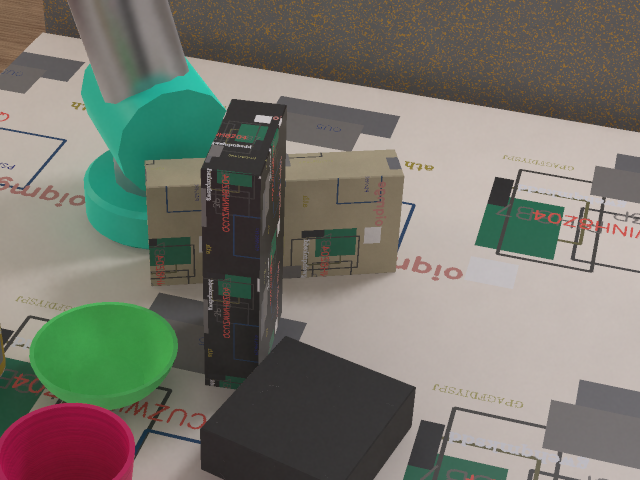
From the bowl at pixel (104, 354), how far is the box at pixel (319, 215)? Answer: ~18.7 centimeters
please estimate depth for the bowl at pixel (104, 354) Answer: ~89.1 centimeters
Is the spot at pixel (269, 418) nearer the camera than the box at pixel (319, 215) is? True or false? Answer: True
